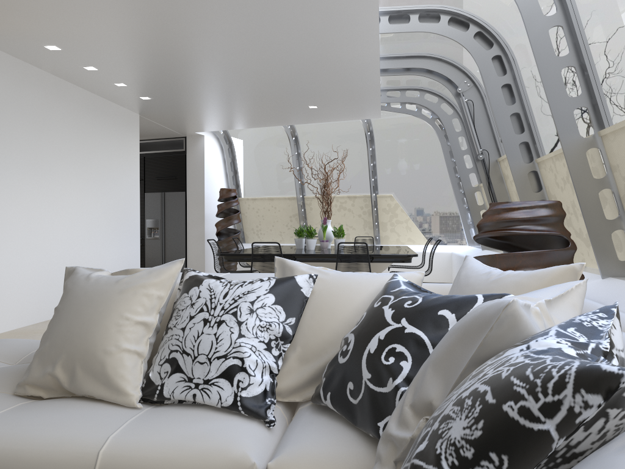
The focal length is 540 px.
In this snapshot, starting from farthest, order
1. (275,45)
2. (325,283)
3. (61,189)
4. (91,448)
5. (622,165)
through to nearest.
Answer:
(61,189)
(275,45)
(622,165)
(325,283)
(91,448)

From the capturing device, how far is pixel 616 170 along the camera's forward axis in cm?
361

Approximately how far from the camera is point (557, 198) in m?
4.95

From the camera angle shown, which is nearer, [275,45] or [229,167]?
[275,45]

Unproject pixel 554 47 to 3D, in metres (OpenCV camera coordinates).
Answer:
(1.88, -1.45, 4.20)

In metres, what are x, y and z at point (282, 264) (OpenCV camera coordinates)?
(-0.12, 0.12, 2.18)

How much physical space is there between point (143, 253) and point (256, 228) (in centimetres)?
243

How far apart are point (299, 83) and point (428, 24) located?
6.55ft

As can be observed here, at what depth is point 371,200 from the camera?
34.3 feet

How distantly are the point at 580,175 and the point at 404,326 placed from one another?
2803 mm

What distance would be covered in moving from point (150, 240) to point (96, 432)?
9978 millimetres

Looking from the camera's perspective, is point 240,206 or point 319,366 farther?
point 240,206

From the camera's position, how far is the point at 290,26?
193 inches

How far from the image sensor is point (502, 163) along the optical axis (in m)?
6.52

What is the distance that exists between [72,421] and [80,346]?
0.92 ft

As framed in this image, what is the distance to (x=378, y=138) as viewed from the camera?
1034cm

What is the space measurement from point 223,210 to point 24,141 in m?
4.50

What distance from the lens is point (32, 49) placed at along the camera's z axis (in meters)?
5.53

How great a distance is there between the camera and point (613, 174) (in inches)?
145

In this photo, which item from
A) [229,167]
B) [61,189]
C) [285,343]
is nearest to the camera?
[285,343]

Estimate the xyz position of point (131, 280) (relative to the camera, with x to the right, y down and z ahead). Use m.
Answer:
(-0.67, 0.17, 2.01)

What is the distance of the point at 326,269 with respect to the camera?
7.13ft

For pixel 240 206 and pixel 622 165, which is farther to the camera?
pixel 240 206
